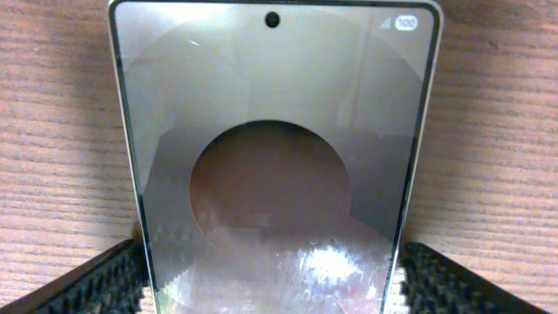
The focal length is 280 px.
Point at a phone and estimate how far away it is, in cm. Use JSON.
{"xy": [274, 88], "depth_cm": 6.9}
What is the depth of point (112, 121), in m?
0.081
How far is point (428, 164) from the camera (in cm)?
8.6
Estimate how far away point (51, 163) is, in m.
0.085
